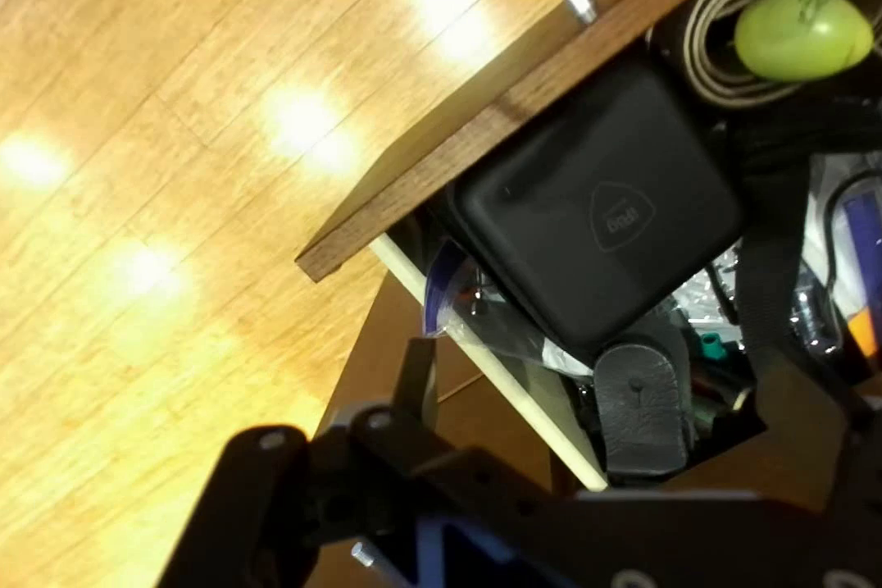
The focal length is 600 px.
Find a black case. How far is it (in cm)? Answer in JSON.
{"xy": [595, 170], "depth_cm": 28.7}
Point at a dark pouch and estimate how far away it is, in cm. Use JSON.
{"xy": [638, 415], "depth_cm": 35.7}
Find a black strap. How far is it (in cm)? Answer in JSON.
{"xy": [772, 252], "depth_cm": 31.2}
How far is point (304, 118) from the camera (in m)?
1.21
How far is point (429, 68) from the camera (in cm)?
114.2
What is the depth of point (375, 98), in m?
1.18
